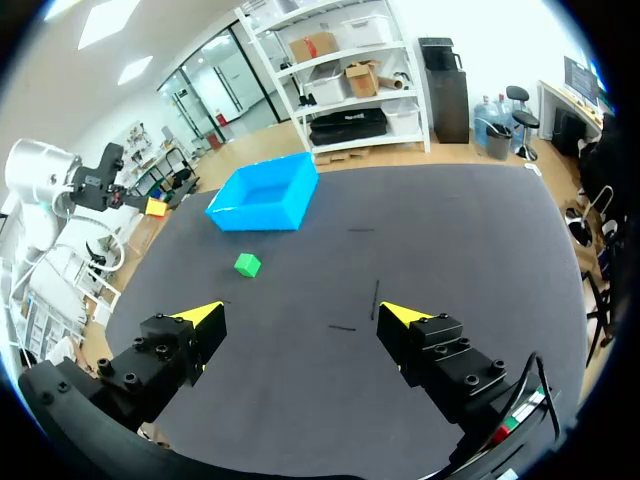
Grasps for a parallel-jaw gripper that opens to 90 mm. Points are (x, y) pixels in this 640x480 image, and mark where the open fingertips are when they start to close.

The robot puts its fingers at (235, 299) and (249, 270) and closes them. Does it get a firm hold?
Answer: No

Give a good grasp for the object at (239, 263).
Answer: [[240, 280], [257, 254]]

